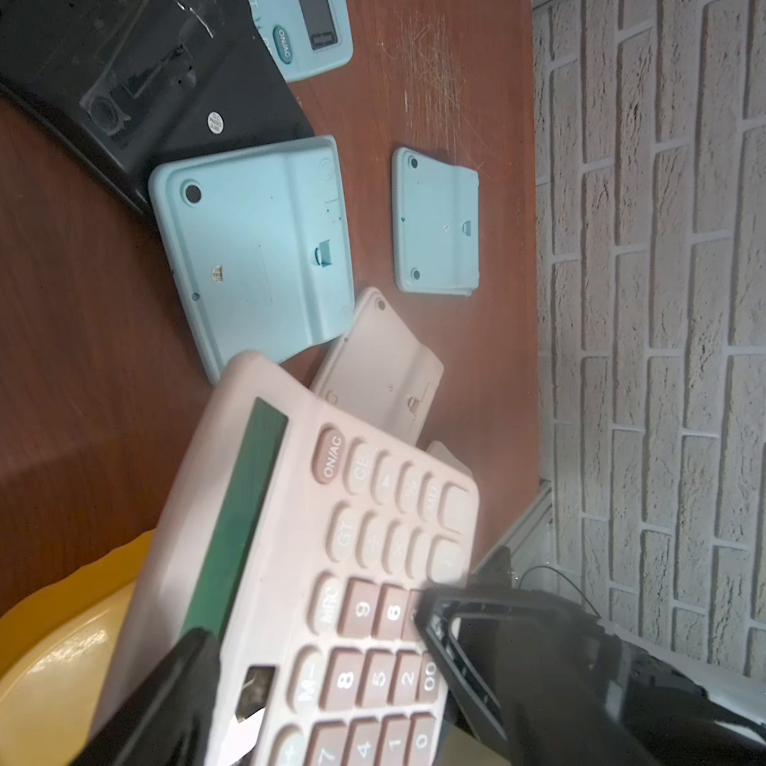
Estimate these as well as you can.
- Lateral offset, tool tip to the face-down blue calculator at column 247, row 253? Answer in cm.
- left by 6.6 centimetres
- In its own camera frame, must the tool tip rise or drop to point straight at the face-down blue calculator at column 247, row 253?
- up
